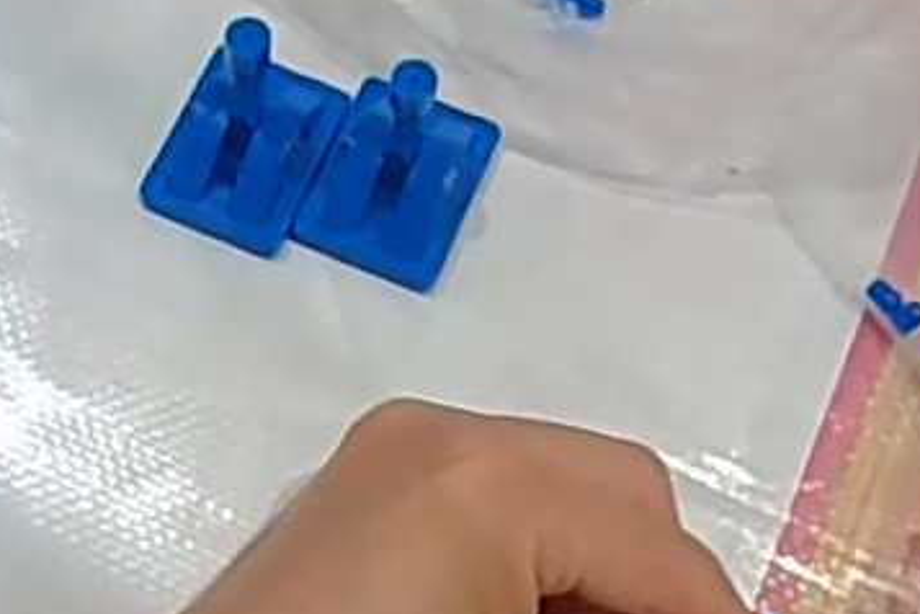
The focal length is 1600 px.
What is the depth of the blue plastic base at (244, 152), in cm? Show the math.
Endpoints: (265, 23), (159, 217)
Real size ≈ 4.8 cm
Size in the image = √((265 - 159)² + (217 - 23)²) = 221 px
Depth = focal length × real size / size in the image = 1600 × 4.8 / 221 = 34.8 cm
